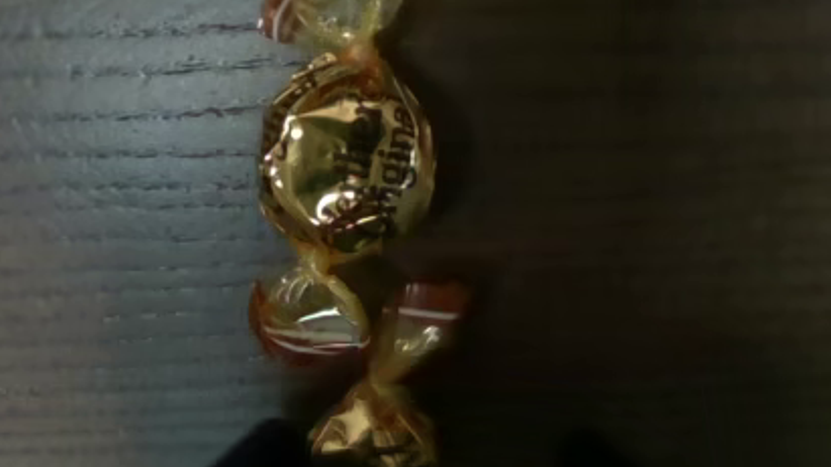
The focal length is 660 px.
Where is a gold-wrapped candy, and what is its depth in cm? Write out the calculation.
Position in the image: (346, 160)
Opposite edges: (263, 133), (431, 139)
Size in pixels = sqrt((431 - 263)^2 + (139 - 133)^2) = 168 px
Actual size: about 2.0 cm
Distance from the camera = focal length * actual size / size in pixels = 660 * 2.0 / 168 = 7.9 cm
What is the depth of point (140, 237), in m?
0.091
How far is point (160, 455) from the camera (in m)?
0.098
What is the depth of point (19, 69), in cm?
8.6
